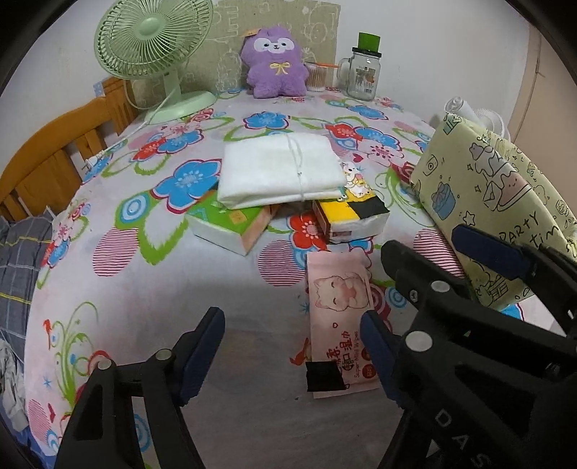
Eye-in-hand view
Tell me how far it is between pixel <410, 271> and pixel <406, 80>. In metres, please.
0.793 m
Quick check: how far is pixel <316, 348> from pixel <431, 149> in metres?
0.195 m
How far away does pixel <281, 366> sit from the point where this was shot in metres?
0.115 m
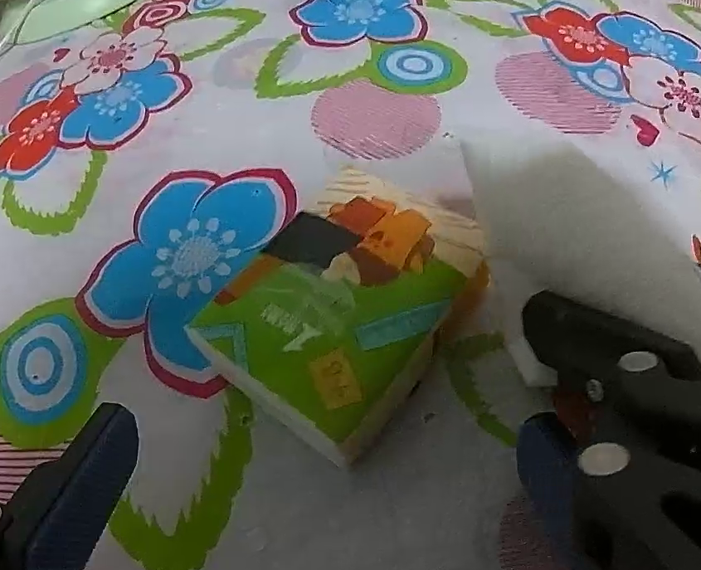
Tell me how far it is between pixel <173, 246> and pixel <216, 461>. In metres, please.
0.081 m
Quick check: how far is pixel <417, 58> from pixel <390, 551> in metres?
0.211 m
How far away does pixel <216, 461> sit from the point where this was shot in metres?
0.133 m
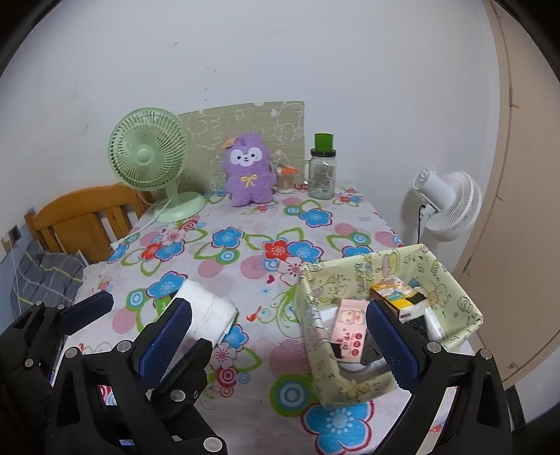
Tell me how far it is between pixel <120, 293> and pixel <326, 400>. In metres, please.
0.412 m
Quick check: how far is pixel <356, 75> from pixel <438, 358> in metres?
0.769 m
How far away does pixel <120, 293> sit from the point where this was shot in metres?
0.342 m
